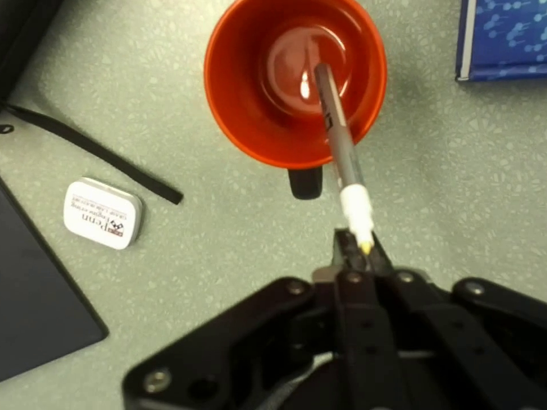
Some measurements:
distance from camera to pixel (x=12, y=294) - 0.384 m
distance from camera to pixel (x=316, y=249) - 0.328 m
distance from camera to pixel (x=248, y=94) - 0.251 m
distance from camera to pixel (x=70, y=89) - 0.311 m
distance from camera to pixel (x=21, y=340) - 0.403 m
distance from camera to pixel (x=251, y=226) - 0.330 m
